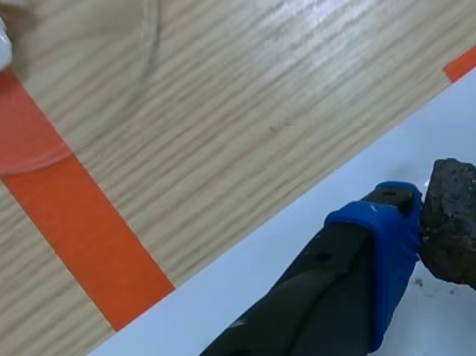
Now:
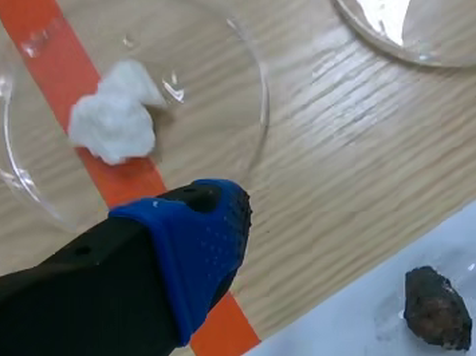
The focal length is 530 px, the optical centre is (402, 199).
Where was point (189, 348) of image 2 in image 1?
[90, 301]
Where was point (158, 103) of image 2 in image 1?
[12, 0]
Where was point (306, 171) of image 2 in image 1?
[214, 79]
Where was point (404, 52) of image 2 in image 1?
out of view
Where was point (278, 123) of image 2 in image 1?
[173, 20]
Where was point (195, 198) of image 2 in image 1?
on the gripper
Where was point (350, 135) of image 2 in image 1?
[266, 30]
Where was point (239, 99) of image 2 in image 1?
out of view
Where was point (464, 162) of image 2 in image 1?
[410, 57]
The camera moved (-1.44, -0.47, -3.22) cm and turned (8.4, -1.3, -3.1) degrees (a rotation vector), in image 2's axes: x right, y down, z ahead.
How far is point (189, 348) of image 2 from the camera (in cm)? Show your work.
Match in image 1: (90, 301)
Lens distortion: small
Without the rotation = (90, 301) rotated by (-8.4, 1.3, 3.1) degrees = (87, 365)
Disparity in x = 87 - 189 = -102 px
Pixels from centre = 87 - 402 = -315 px
Depth = (focal length * move right - pixels from centre * move ahead) / disparity = (530 * (-1.44) - (-315) * (-3.22)) / (-102) = (-763.2 - 1014.3) / (-102) = -1777.5 / (-102) = 17.4 cm
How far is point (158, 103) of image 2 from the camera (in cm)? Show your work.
Match in image 1: (12, 0)
Lens distortion: too large to triangulate
Estimated depth ~ 17.9 cm
